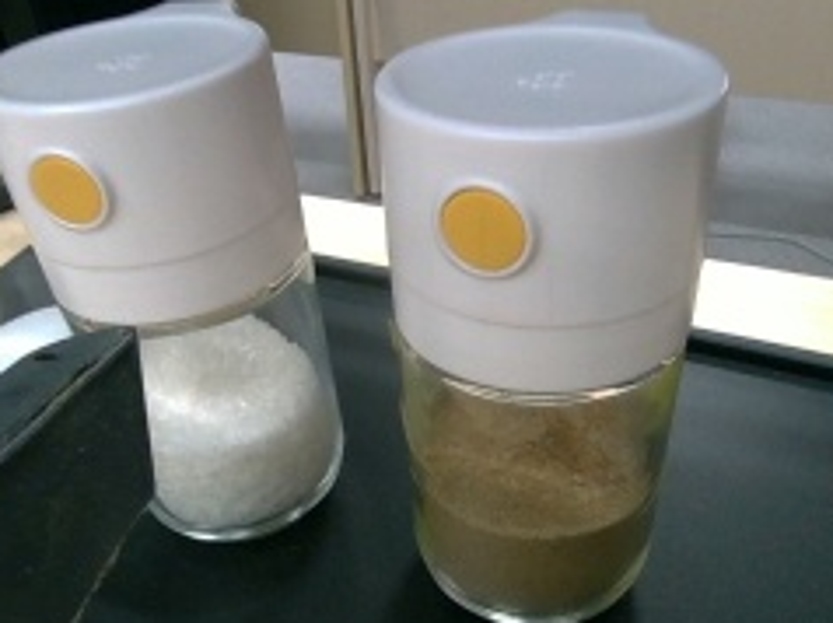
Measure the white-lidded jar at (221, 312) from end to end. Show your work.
True size ≈ 13.0 cm
Opposite edges: (100, 24), (303, 507)
Apparent size = √((303 - 100)² + (507 - 24)²) = 524 px
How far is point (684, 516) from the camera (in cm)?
21.2
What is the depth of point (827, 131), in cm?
209.0
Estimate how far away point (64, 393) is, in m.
0.076
